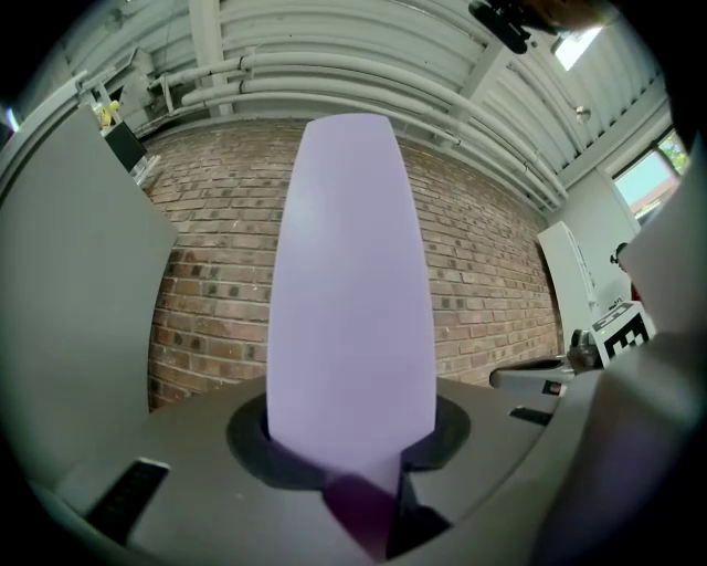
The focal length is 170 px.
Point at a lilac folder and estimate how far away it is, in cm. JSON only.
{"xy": [351, 333], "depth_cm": 6.0}
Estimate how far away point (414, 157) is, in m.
0.927
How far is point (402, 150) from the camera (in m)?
0.927
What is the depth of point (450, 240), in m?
0.719
